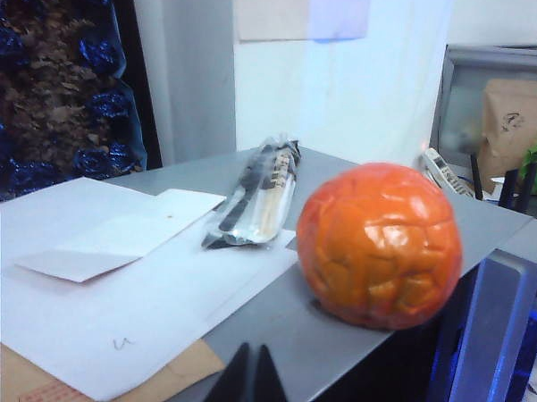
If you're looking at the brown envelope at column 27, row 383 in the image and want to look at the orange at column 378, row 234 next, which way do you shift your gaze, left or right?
right
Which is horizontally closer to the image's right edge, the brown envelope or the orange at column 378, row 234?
the orange
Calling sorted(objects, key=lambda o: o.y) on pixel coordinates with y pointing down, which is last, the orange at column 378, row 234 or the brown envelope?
the brown envelope
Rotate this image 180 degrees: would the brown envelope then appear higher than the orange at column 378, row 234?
yes
